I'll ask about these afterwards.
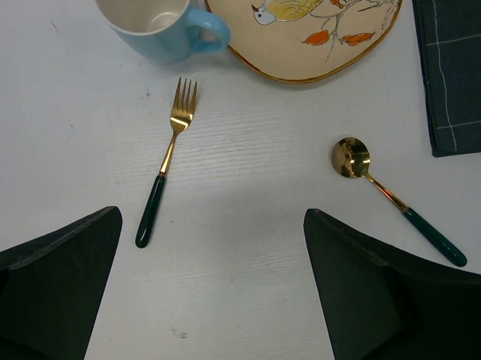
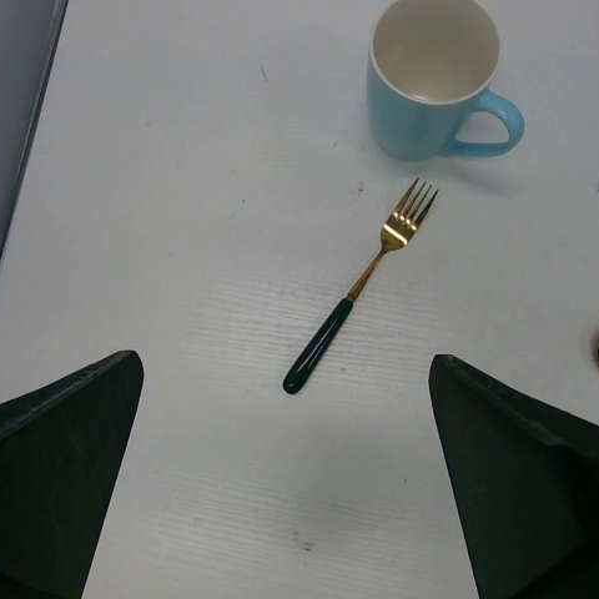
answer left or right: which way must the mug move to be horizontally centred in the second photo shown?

left

